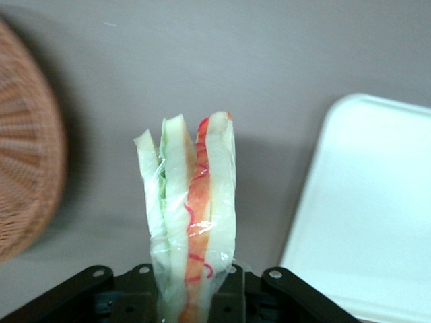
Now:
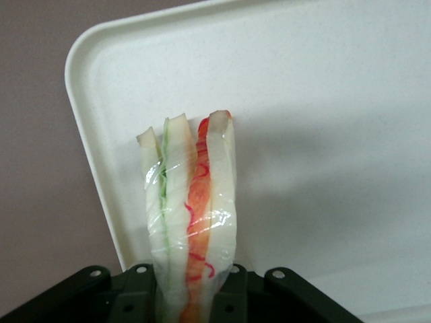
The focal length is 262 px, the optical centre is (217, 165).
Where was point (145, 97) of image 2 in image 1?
[360, 140]
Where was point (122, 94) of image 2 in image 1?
[349, 133]
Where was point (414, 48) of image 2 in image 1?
out of view
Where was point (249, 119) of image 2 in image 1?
[407, 176]
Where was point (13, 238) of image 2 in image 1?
hidden
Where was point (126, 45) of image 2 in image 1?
[368, 108]
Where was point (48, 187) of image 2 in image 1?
[272, 164]
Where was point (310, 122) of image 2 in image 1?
out of view
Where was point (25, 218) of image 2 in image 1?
[246, 175]
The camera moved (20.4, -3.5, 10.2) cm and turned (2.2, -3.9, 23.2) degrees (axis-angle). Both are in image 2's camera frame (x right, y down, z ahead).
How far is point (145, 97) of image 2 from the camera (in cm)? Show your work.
Match in image 1: (360, 140)
Lens distortion: small
Corrected for the turn = (360, 140) rotated by (-2.2, 3.9, -23.2) degrees = (362, 90)
Shift in x = 362 - 145 = 217 px
Pixels from centre = 362 - 217 = 145 px
Depth = (focal length × move right - pixels from centre × move ahead) / shift = (262 × 20.4 - 145 × 10.2) / 217 = (5344.8 - 1479) / 217 = 3865.8 / 217 = 17.8 cm
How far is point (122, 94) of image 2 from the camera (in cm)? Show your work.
Match in image 1: (349, 133)
Lens distortion: small
Corrected for the turn = (349, 133) rotated by (-2.2, 3.9, -23.2) degrees = (348, 88)
Shift in x = 348 - 122 = 226 px
Pixels from centre = 348 - 217 = 131 px
Depth = (focal length × move right - pixels from centre × move ahead) / shift = (262 × 20.4 - 131 × 10.2) / 226 = (5344.8 - 1336.2) / 226 = 4008.6 / 226 = 17.7 cm
